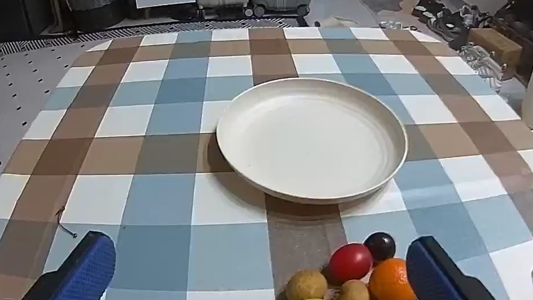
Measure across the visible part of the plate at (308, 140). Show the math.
Real size: about 19.6 cm
Opposite edges: (218, 140), (407, 140)
Apparent size = 407 - 218 = 189 px
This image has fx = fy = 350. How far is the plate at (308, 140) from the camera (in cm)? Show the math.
Distance = focal length * real size / apparent size = 350 * 19.6 / 189 = 36.3 cm
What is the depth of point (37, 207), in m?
0.301
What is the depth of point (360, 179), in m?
0.334
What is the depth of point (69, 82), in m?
0.497
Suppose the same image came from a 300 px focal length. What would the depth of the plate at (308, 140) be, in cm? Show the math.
Distance = focal length * real size / apparent size = 300 * 19.6 / 189 = 31.1 cm
